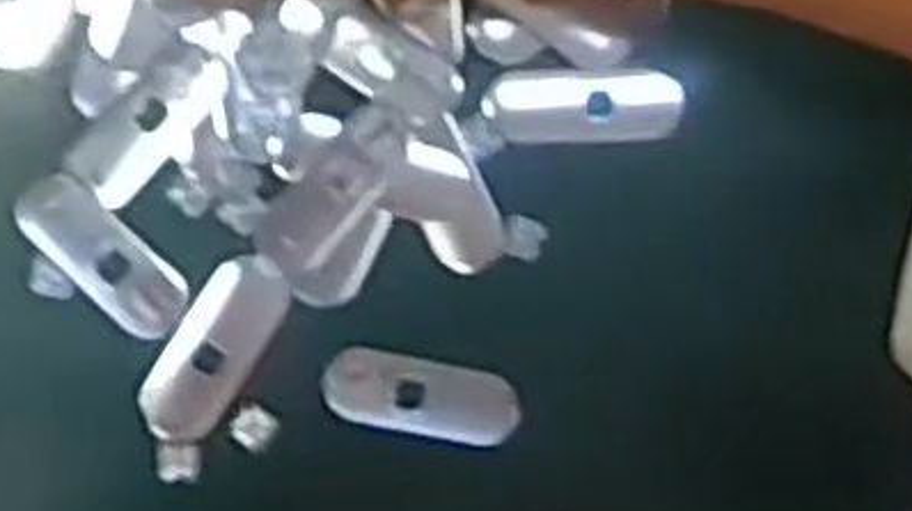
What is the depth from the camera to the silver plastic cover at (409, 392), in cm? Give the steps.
Edges: (322, 378), (522, 417)
Real size across the view ≈ 5.2 cm
Apparent size = √((522 - 322)² + (417 - 378)²) = 204 px
Focal length ≈ 1600 px
Distance = focal length · real size / apparent size = 1600 · 5.2 / 204 = 40.8 cm
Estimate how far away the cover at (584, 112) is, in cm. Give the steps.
Edges: (480, 108), (686, 106)
Real size across the view ≈ 5.3 cm
Apparent size = √((686 - 480)² + (108 - 106)²) = 206 px
Distance = focal length · real size / apparent size = 1600 · 5.3 / 206 = 41.2 cm
